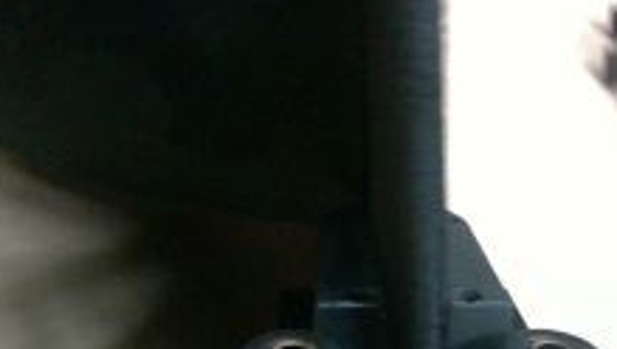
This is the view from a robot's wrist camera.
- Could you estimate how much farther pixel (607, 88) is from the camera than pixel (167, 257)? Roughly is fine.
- 23 centimetres
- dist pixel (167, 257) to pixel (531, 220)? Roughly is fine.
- 17 centimetres
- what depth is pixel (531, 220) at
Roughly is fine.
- 28 centimetres
